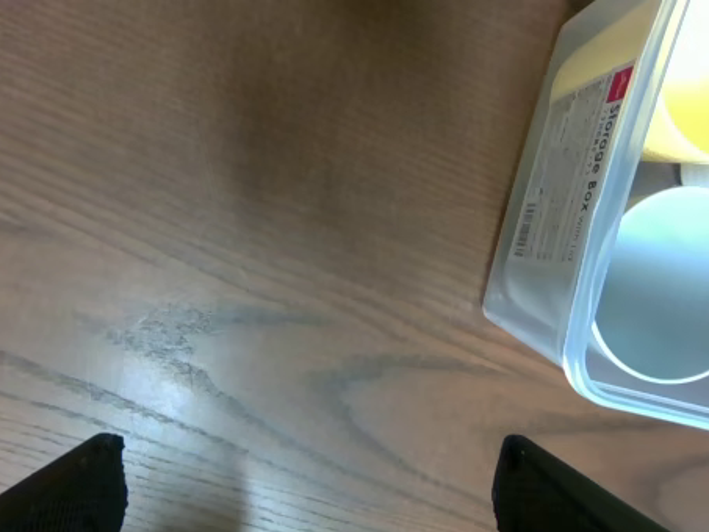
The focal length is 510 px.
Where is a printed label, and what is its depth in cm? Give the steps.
Position in the image: (568, 171)
Edges: (544, 259), (593, 80)
Apparent size = sqrt((593 - 544)^2 + (259 - 80)^2) = 186 px
Actual size: about 7.5 cm
Distance from the camera = focal length * actual size / apparent size = 510 * 7.5 / 186 = 20.6 cm
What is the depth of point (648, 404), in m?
0.19
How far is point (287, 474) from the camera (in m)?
0.28
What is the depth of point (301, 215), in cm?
26.0
